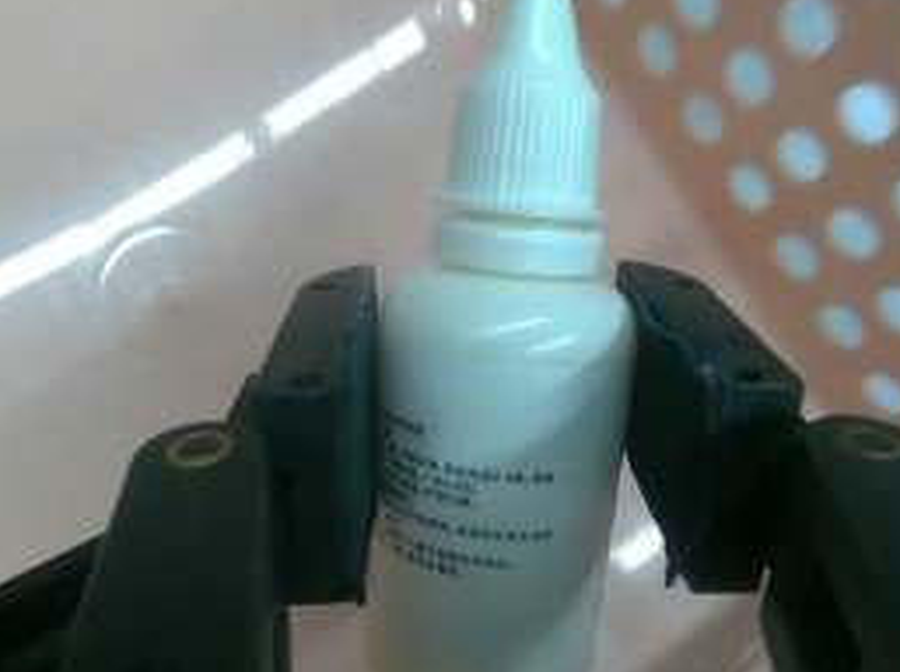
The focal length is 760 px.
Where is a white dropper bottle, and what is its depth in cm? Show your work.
Pixel: (502, 484)
Edges: (383, 345), (631, 366)
Size in pixels = sqrt((631 - 383)^2 + (366 - 345)^2) = 249 px
Actual size: about 3.2 cm
Distance = focal length * actual size / size in pixels = 760 * 3.2 / 249 = 9.8 cm
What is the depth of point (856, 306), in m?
0.132
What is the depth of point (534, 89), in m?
0.091
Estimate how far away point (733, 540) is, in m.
0.082
